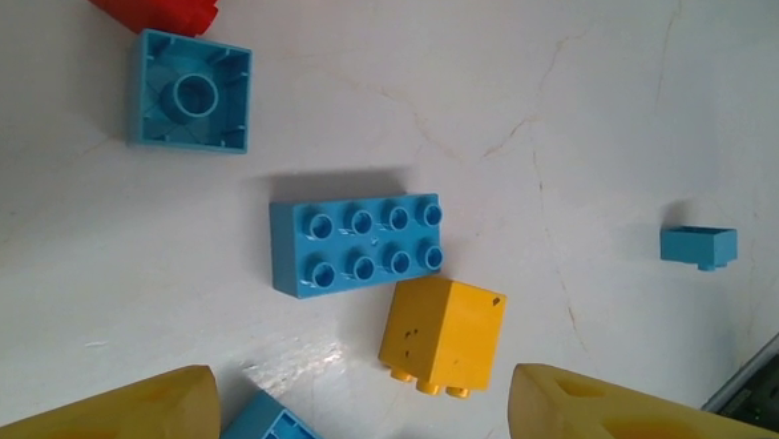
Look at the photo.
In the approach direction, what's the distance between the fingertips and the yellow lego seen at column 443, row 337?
3.2 inches
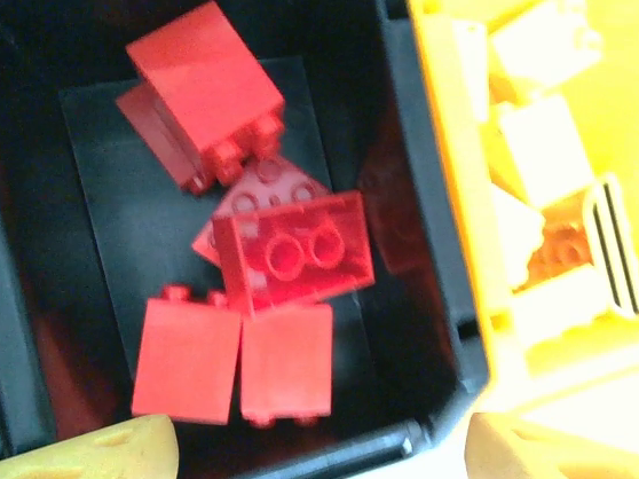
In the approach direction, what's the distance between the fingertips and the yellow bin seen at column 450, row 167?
2.1 inches
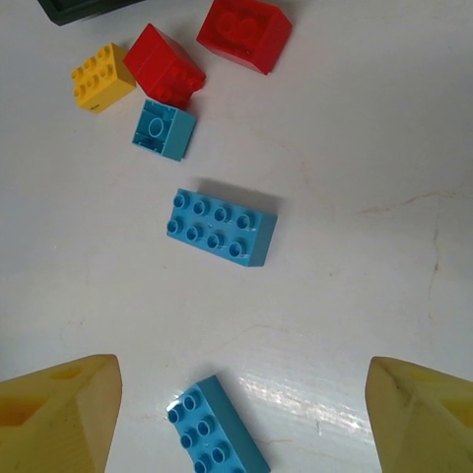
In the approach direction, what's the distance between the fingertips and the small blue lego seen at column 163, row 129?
7.4 inches
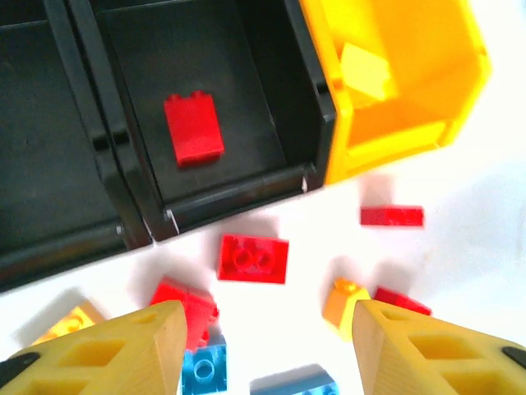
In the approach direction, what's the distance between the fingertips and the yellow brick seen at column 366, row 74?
7.4 inches
